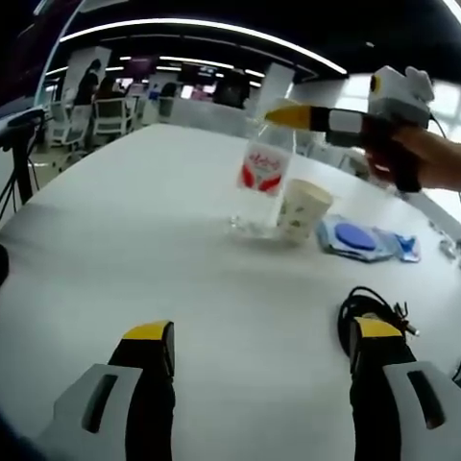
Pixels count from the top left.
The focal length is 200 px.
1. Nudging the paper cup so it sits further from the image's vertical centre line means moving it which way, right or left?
right
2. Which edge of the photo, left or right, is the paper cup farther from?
left
